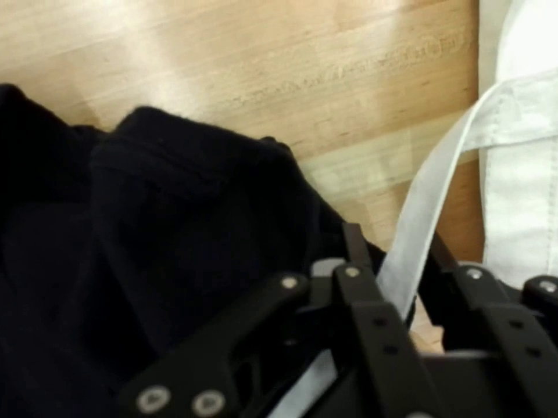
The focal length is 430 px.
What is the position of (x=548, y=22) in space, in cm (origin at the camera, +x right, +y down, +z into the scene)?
(9.2, -6.4, 13.9)

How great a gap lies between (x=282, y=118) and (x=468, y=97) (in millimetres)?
94

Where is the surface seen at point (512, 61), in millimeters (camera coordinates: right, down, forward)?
(79, -50, 139)

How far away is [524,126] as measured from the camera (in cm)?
14.6

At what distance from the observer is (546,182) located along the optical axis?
6.04 inches

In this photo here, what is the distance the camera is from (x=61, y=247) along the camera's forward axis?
0.479 ft

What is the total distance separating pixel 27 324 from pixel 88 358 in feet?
0.082

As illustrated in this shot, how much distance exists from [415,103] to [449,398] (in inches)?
6.18

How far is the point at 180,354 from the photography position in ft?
0.315

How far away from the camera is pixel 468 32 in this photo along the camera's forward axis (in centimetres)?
20.0

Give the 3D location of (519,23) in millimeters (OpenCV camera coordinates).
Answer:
(81, -63, 138)

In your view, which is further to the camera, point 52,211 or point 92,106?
point 92,106

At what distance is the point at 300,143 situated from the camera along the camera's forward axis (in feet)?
0.683

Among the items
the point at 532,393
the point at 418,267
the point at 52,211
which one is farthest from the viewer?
the point at 52,211

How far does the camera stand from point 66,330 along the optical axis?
13.3cm

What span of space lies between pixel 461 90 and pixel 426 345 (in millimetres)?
136

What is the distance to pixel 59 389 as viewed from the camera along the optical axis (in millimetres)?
146

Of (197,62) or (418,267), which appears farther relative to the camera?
(197,62)

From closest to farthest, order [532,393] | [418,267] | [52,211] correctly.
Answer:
[532,393] → [418,267] → [52,211]

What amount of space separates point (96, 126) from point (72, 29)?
0.141 ft

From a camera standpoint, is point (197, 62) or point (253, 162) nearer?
point (253, 162)

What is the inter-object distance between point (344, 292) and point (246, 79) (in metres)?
0.125

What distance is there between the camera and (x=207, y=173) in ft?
0.446
